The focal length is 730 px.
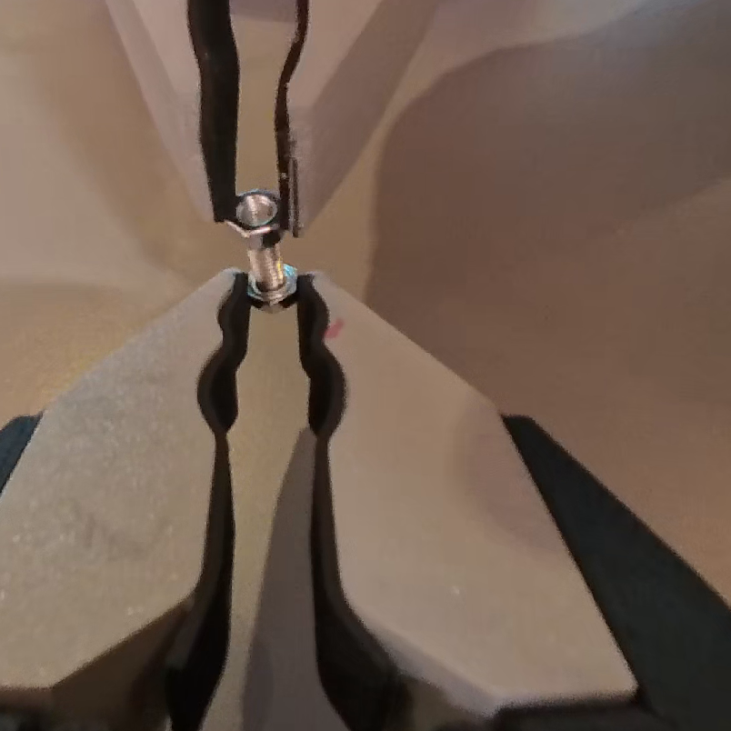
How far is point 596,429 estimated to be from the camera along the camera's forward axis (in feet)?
0.619

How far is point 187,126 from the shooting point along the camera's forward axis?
10.9 cm

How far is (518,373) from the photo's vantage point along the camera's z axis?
0.639 ft

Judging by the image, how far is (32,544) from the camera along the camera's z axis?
2.92 inches

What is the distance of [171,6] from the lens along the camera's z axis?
0.327 ft

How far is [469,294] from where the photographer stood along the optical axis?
20.5 centimetres

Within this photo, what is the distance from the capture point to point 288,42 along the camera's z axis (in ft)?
0.820
